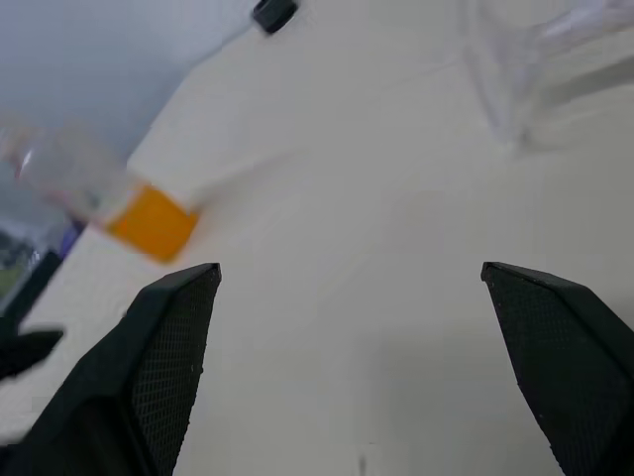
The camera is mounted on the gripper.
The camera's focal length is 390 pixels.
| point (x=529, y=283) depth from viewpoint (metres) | 0.082 |
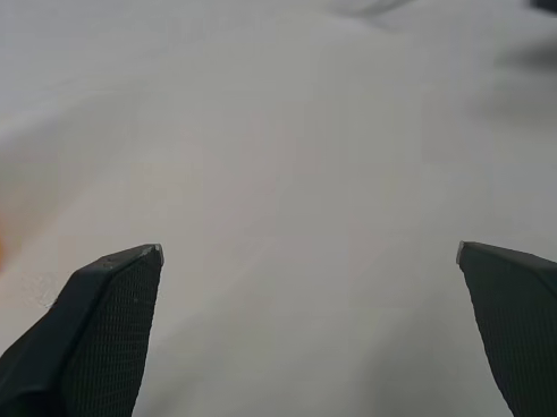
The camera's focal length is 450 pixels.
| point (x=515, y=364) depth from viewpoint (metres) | 0.079 |
